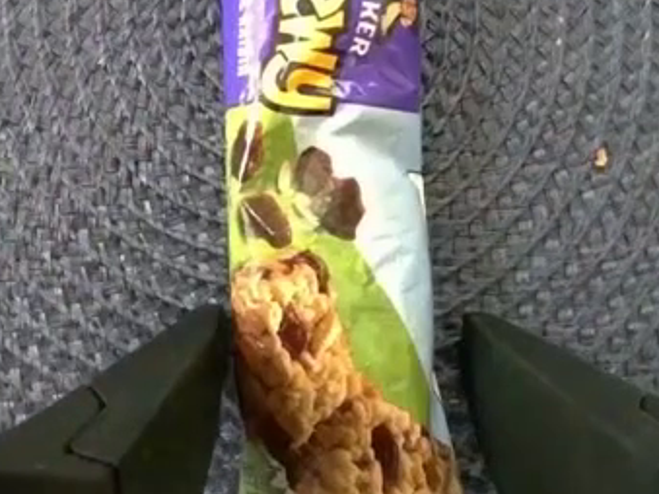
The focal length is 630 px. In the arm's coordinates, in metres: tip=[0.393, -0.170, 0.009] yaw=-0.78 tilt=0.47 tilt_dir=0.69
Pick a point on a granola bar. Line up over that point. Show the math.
Granola bar: at (323, 170)
Spot straight below the gripper: (356, 343)
Offset right in the picture ~ -0.007 m
Offset up in the picture ~ 0.027 m
Picture right, in the arm's axes = (cos(yaw), sin(yaw)) = (cos(-0.78), sin(-0.78)) = (0.711, -0.703)
Picture up, in the arm's axes = (-sin(yaw), cos(yaw)) = (0.703, 0.711)
Move = offset right * picture right + offset up * picture up = -0.007 * (0.711, -0.703) + 0.027 * (0.703, 0.711) = (0.014, 0.024) m
Target = tip + move = (0.393, -0.170) + (0.014, 0.024) = (0.407, -0.146) m
Distance to move = sqrt(0.014**2 + 0.024**2) = 0.028 m
Lined up before moving (within 0.02 m)? 0.028 >= 0.02, so no
